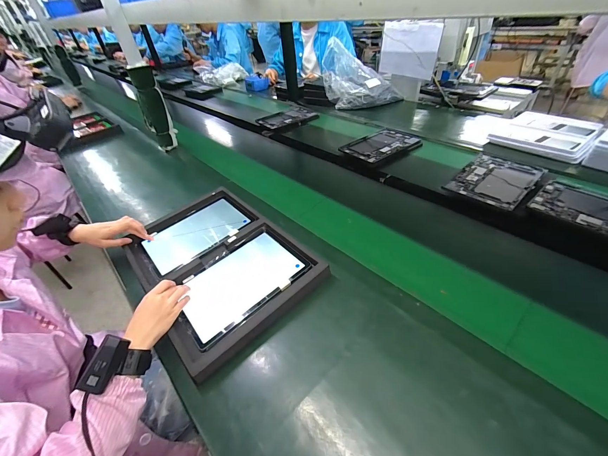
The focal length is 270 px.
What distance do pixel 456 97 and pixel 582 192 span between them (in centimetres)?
80.1

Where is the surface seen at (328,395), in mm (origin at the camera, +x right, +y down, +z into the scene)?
(36, 252, 410)

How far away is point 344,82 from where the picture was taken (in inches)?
51.95

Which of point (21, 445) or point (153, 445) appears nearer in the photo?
point (21, 445)

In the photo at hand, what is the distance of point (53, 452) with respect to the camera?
32.1cm

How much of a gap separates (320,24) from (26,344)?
203.8cm

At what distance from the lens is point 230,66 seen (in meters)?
1.96

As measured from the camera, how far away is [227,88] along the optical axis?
1918 mm

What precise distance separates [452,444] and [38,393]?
597 mm

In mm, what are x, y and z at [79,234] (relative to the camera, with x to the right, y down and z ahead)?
(-509, 14, 617)

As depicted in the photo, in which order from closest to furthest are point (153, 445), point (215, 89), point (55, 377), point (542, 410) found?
point (542, 410)
point (55, 377)
point (153, 445)
point (215, 89)

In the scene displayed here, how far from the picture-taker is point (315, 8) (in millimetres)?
356

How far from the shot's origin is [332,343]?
1.536 feet

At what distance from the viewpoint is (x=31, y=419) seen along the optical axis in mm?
321

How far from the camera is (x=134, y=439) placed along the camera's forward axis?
1.719 feet

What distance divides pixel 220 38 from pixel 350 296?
2599 millimetres

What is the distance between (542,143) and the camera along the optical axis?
856mm

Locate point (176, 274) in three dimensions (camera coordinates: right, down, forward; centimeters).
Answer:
(-26.1, 9.5, 55.7)

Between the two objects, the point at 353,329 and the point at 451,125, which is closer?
the point at 353,329

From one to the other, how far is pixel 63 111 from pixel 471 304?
689 mm

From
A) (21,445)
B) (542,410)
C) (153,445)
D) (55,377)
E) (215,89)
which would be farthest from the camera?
(215,89)

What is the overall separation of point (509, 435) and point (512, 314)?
7.37 inches
